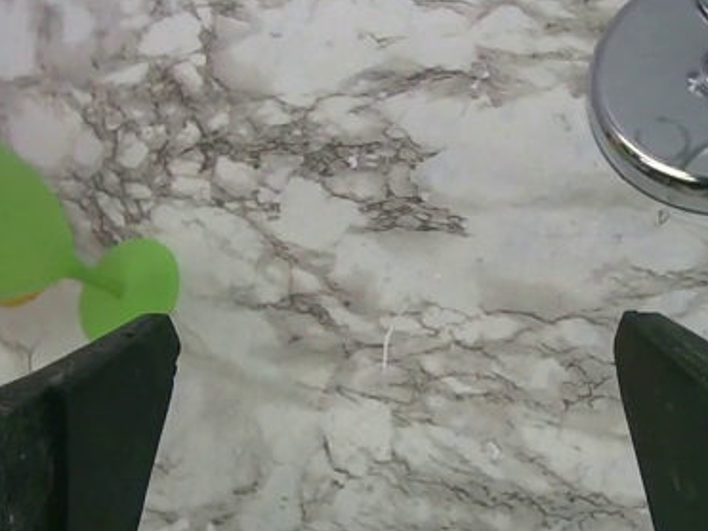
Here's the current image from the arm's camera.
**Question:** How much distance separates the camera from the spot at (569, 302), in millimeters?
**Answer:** Maybe 373mm.

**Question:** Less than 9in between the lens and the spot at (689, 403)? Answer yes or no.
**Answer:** Yes.

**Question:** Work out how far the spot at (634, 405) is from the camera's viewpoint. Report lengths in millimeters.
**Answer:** 136mm or so.

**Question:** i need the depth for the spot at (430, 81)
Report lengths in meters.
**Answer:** I'd estimate 0.454m.

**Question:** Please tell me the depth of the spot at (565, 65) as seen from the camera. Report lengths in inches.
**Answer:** Somewhere near 16.5in.

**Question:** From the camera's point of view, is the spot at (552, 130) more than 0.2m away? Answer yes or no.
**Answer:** Yes.

